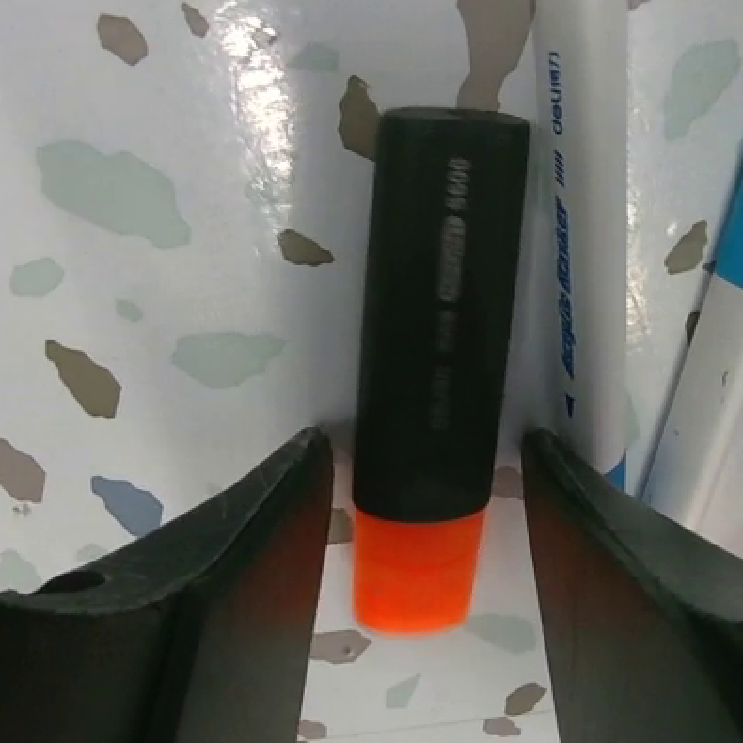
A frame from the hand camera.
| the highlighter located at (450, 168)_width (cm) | 2.5 |
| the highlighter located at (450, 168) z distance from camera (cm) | 11.1 |
